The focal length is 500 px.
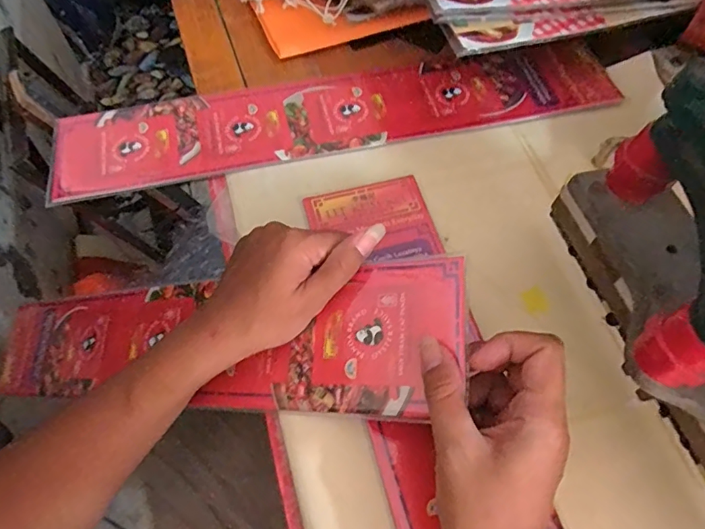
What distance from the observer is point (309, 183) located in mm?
459

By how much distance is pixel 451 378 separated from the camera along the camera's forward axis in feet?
0.98

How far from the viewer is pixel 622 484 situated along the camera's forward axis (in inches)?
13.41

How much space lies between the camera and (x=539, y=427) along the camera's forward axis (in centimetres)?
27.5

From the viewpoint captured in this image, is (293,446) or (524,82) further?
(524,82)

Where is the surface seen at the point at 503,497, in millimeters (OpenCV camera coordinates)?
(79, 122, 264)

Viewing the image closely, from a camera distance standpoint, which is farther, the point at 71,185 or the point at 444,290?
the point at 71,185

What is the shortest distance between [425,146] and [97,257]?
105.8 centimetres

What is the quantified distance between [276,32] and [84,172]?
0.25m

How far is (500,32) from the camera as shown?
45.4 centimetres

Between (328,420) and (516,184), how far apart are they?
0.902ft

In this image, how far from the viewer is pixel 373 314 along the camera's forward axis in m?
0.35

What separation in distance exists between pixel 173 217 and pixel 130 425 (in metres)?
1.06

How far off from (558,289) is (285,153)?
270 mm

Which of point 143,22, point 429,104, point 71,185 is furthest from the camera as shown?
point 143,22

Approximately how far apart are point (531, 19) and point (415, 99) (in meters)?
0.13

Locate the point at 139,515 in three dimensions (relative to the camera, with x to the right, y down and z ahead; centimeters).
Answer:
(-19.7, 23.3, 46.7)

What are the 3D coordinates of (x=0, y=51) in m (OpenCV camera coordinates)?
(-0.736, -0.445, 1.055)

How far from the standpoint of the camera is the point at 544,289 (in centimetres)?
41.4

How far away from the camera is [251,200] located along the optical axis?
45.2 centimetres

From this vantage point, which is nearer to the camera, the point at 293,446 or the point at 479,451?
the point at 479,451

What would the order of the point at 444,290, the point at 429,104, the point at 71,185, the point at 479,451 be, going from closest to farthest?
the point at 479,451 → the point at 444,290 → the point at 71,185 → the point at 429,104

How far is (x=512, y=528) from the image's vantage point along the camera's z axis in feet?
0.86
